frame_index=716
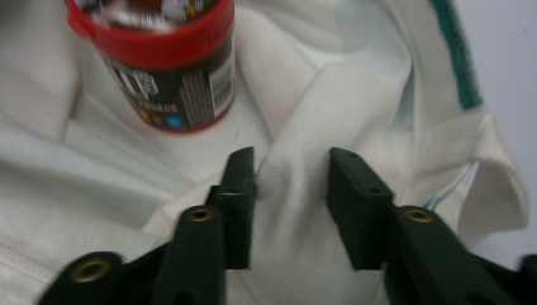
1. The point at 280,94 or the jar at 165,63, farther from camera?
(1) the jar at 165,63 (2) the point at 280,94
(2) the point at 280,94
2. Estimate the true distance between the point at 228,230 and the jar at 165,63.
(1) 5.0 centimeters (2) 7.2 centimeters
(2) 7.2 centimeters
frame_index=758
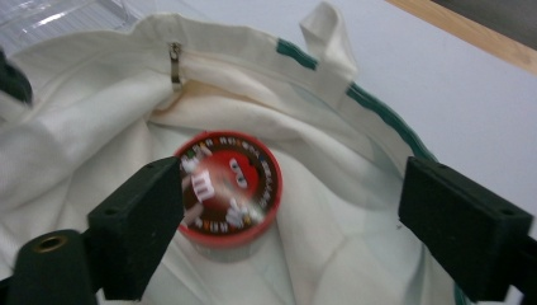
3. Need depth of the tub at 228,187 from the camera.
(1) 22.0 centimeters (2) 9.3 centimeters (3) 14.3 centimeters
(3) 14.3 centimeters
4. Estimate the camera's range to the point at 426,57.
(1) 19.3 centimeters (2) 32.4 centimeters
(2) 32.4 centimeters
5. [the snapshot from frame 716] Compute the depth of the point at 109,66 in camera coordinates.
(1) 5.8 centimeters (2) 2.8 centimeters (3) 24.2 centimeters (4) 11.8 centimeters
(4) 11.8 centimeters
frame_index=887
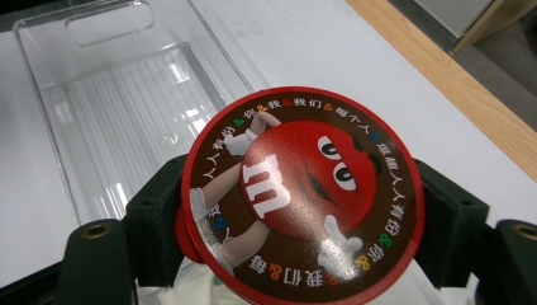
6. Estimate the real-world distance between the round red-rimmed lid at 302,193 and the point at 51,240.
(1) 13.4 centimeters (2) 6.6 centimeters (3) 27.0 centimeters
(3) 27.0 centimeters
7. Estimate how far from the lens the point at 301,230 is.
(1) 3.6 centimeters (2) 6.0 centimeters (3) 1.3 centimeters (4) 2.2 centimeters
(2) 6.0 centimeters
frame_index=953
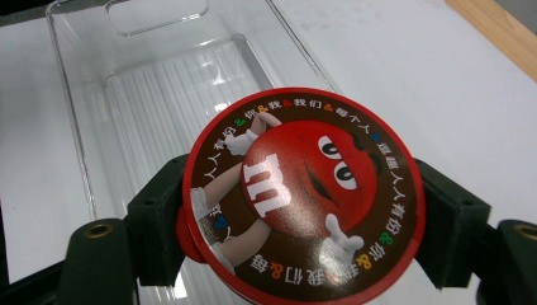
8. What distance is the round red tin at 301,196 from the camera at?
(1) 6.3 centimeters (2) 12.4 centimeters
(1) 6.3 centimeters
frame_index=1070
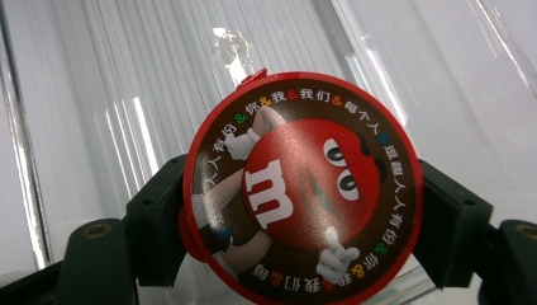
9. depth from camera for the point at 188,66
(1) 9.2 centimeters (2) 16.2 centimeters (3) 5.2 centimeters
(2) 16.2 centimeters
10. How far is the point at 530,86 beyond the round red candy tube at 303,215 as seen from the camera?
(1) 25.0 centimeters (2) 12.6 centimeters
(2) 12.6 centimeters
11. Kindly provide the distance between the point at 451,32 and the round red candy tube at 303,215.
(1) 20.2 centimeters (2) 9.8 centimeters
(1) 20.2 centimeters
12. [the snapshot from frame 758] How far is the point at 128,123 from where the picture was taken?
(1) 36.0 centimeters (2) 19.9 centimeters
(2) 19.9 centimeters
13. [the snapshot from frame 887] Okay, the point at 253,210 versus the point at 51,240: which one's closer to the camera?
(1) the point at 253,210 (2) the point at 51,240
(1) the point at 253,210
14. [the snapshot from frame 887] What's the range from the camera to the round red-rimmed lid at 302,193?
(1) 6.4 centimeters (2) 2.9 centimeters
(1) 6.4 centimeters
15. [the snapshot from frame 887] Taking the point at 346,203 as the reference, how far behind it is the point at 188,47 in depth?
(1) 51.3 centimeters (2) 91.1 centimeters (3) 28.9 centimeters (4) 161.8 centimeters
(3) 28.9 centimeters
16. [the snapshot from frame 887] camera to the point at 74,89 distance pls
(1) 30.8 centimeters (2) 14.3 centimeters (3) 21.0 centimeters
(1) 30.8 centimeters
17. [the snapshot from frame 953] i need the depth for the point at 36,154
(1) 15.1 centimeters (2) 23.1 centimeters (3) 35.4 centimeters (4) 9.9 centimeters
(2) 23.1 centimeters
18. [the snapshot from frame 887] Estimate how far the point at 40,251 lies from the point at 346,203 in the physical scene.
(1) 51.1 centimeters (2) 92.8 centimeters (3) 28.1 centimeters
(3) 28.1 centimeters
